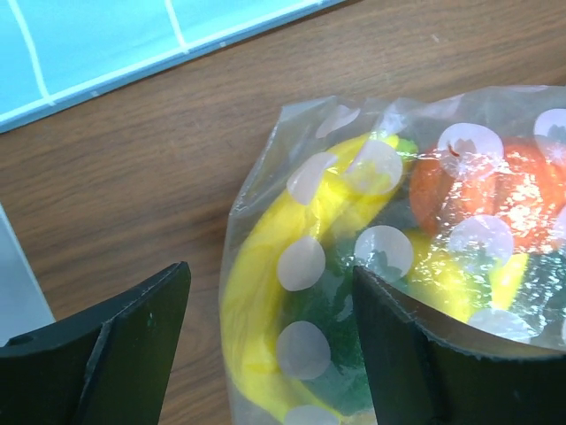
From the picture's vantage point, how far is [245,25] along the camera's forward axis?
0.196 metres

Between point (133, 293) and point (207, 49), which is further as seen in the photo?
point (207, 49)

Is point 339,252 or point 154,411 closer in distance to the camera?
point 154,411

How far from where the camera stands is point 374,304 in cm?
11.2

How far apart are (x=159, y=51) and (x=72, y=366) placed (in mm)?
178

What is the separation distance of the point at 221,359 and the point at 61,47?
221mm

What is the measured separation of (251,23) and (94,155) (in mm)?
125

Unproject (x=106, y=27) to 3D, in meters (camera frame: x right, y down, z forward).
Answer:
(-0.105, -0.108, 0.196)

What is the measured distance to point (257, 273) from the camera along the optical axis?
14.9cm

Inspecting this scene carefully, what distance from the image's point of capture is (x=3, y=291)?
0.219 m

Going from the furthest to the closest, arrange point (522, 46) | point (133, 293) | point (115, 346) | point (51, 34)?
1. point (522, 46)
2. point (51, 34)
3. point (133, 293)
4. point (115, 346)

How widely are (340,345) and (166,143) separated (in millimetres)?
158

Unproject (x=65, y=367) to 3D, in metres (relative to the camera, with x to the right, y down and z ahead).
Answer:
(-0.043, 0.029, 0.065)

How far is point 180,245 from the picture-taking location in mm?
228

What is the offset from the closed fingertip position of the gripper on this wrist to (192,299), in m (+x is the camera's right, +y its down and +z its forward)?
(-0.058, 0.033, 0.086)

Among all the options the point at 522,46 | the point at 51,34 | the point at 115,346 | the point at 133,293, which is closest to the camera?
the point at 115,346

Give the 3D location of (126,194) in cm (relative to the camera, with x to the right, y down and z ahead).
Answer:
(-10.4, -1.3, 21.9)

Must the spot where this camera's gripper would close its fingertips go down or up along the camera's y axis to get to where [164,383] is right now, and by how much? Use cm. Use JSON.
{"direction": "down", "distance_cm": 3.5}

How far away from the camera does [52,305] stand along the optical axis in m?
0.225

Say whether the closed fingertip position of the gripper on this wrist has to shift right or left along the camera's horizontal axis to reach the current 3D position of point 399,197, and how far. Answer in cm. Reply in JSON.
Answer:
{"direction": "right", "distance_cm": 5.3}

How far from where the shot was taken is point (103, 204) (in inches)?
8.60

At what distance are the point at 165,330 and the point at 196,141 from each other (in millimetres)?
133

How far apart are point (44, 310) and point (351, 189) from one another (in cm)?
21.8

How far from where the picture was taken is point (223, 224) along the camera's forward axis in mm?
229

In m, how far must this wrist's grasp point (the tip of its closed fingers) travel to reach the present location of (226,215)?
0.089

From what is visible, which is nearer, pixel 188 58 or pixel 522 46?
pixel 188 58

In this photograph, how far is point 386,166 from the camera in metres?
0.142
